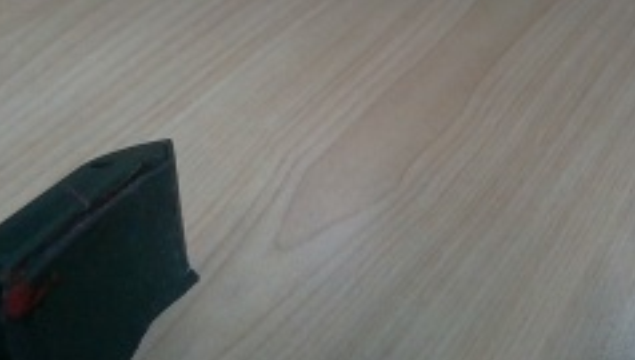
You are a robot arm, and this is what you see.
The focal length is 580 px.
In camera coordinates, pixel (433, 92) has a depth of six inches.
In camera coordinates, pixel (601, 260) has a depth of five inches.
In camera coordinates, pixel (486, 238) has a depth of five inches.
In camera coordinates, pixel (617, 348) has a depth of four inches.
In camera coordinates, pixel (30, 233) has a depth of three inches.
